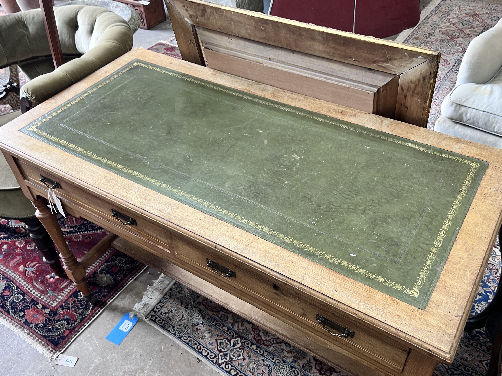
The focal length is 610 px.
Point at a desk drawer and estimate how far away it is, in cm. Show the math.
Location: (100, 207)
Edges: (17, 162), (166, 239)
Apparent size = √((166 - 17)² + (239 - 162)²) = 168 px
Actual size ≈ 44.5 cm
Distance from the camera = focal length · actual size / apparent size = 610 · 44.5 / 168 = 161.6 cm
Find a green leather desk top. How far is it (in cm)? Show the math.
Location: (277, 172)
Edges: (59, 106), (457, 232)
Apparent size = √((457 - 59)² + (232 - 106)²) = 417 px
Actual size ≈ 104.0 cm
Distance from the camera = focal length · actual size / apparent size = 610 · 104.0 / 417 = 152.1 cm
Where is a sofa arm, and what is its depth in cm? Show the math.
Location: (80, 65)
Edges: (26, 98), (131, 32)
Apparent size = √((131 - 26)² + (98 - 32)²) = 124 px
Actual size ≈ 38.4 cm
Distance from the camera = focal length · actual size / apparent size = 610 · 38.4 / 124 = 188.9 cm
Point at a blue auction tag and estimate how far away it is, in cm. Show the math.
Location: (122, 329)
Edges: (110, 341), (134, 316)
Apparent size = √((134 - 110)² + (341 - 316)²) = 35 px
Actual size ≈ 11.4 cm
Distance from the camera = focal length · actual size / apparent size = 610 · 11.4 / 35 = 198.7 cm
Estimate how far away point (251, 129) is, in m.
1.648
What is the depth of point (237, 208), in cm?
143.9
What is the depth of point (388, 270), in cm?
130.0
